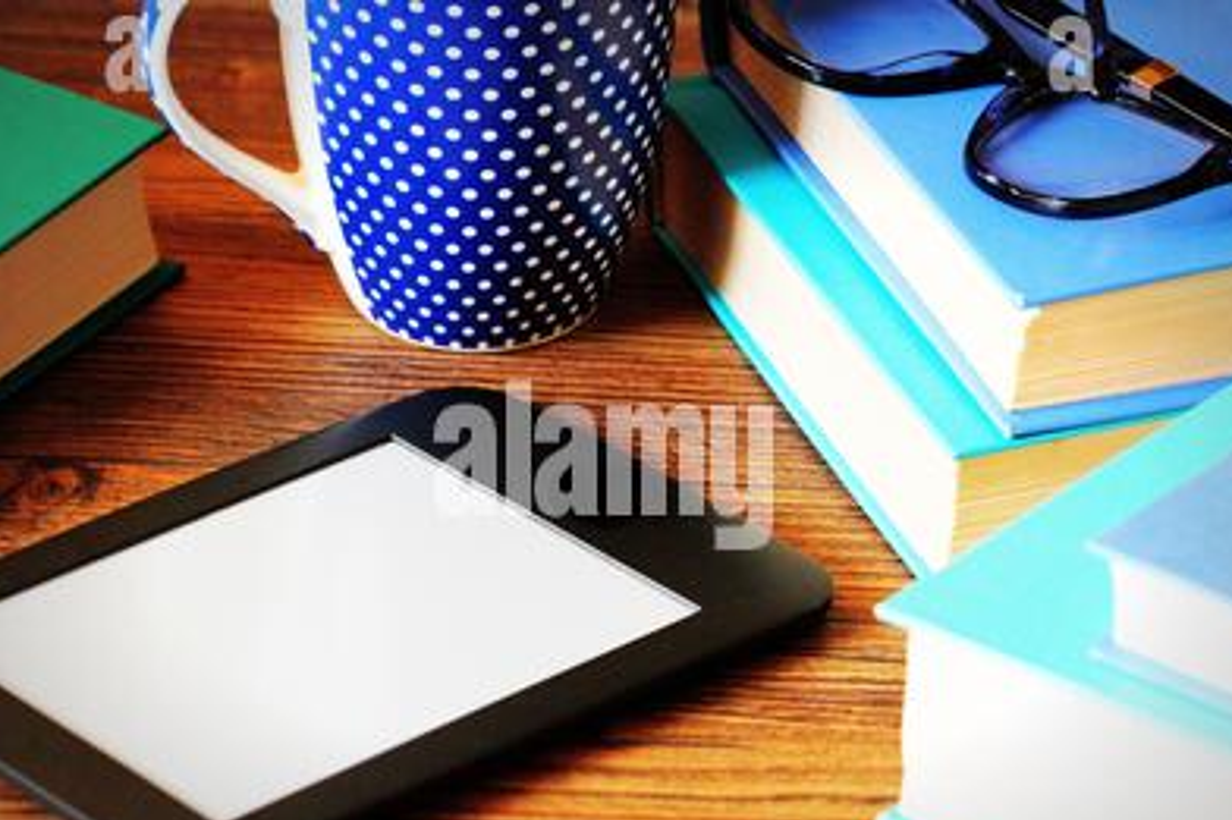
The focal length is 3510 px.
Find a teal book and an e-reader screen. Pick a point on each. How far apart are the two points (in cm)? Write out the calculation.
Teal book: pixel (847, 344), depth: about 73.0 cm
E-reader screen: pixel (309, 626), depth: about 68.4 cm
Difference in the image plane: about 12.2 cm
Depth difference = 73.0 - 68.4 = 4.6 cm
Total distance = sqrt(difference in the image plane^2 + depth difference^2) = sqrt(12.2^2 + 4.6^2) = 13.0 cm
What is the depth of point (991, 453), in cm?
69.0
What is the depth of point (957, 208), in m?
0.704
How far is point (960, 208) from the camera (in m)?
0.703
